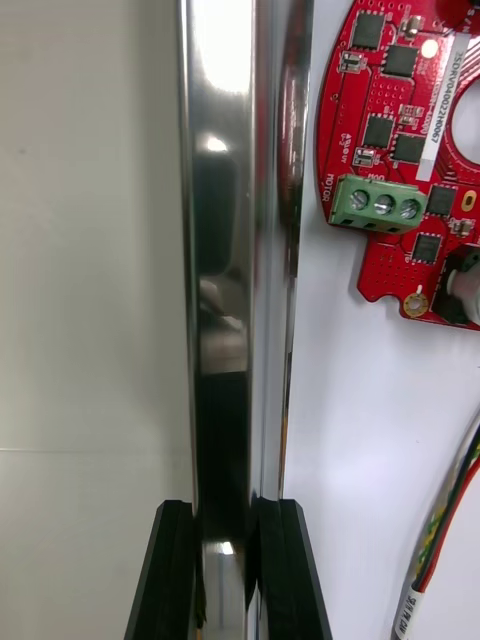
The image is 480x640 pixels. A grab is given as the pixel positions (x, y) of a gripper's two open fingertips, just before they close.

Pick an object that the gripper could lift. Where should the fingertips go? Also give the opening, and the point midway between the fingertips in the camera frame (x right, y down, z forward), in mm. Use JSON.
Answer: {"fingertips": [[351, 272], [380, 131]], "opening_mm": 34, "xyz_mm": [34, -28, 98]}

